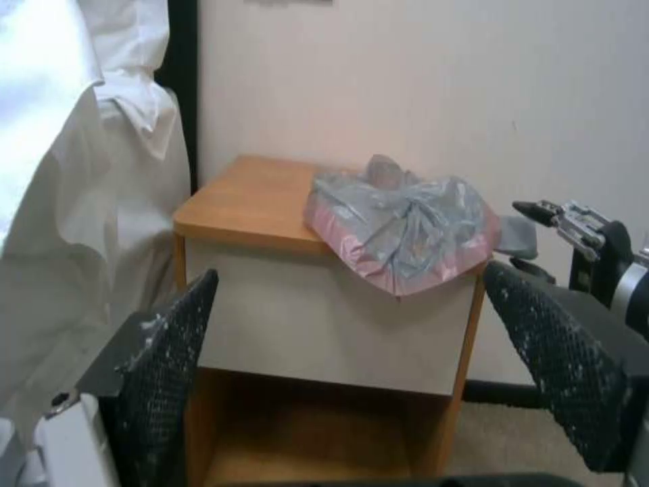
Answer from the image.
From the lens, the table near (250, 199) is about 48.2 cm away.
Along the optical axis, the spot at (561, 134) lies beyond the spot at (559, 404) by 60.2 cm.
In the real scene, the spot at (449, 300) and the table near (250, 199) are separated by 29.3 cm, point to point.
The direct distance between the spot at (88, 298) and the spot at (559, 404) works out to 29.8 cm.
